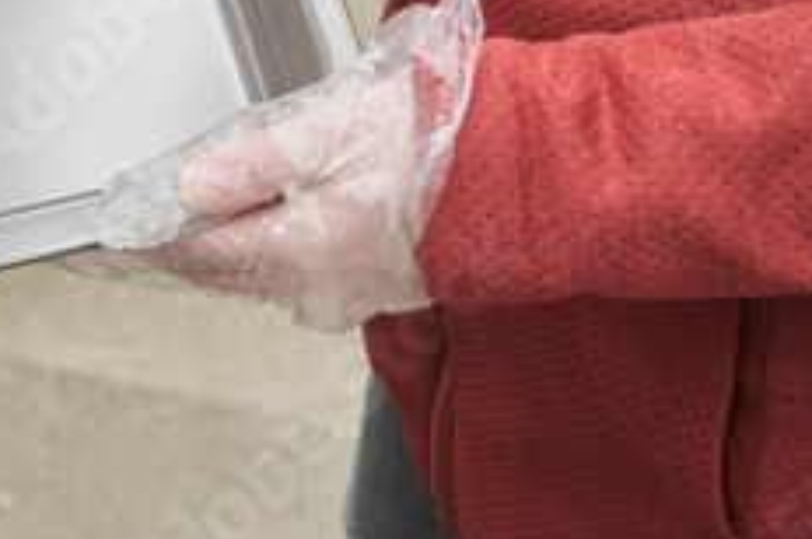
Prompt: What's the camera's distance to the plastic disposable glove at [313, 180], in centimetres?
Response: As far as I can tell, the plastic disposable glove at [313, 180] is 92.2 centimeters from the camera.

